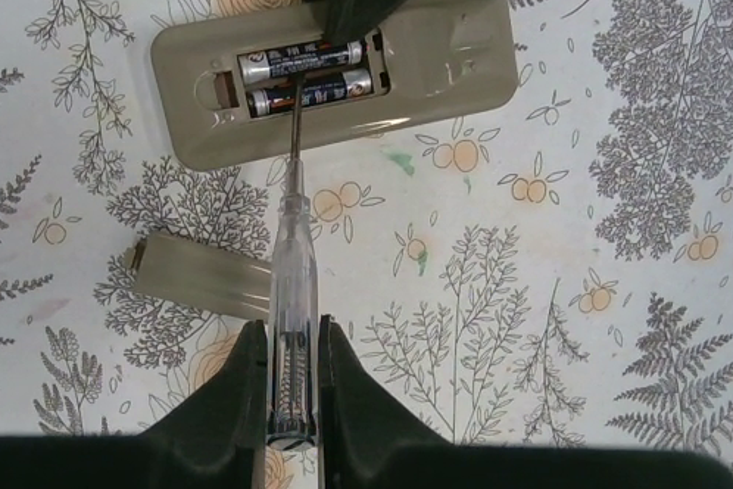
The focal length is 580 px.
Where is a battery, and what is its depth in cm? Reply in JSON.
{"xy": [283, 62], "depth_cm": 19.4}
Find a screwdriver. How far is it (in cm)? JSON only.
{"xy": [293, 295], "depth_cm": 13.3}
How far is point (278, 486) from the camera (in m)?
0.243
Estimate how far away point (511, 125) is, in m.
0.236
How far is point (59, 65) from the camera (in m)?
0.199
